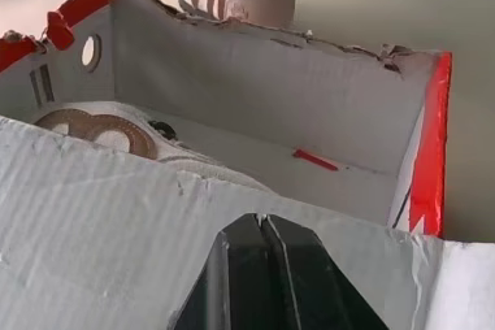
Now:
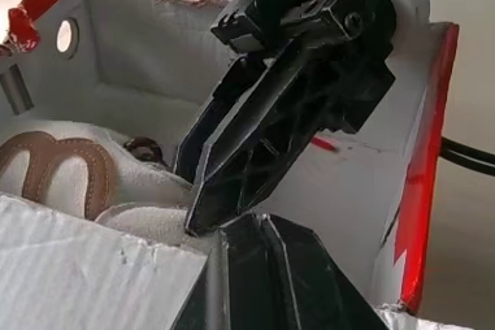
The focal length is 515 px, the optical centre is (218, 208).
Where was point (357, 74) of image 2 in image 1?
moved
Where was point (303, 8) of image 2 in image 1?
moved
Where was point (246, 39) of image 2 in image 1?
moved
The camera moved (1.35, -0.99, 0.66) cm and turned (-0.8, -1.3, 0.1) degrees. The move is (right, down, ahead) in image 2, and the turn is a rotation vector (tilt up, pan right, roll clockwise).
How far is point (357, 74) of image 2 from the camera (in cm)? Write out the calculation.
Same point in image 1: it moved, so can't triangulate
Depth ≈ 16.0 cm
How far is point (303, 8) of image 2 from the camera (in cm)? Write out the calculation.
Same point in image 1: it moved, so can't triangulate
Depth ≈ 15.5 cm
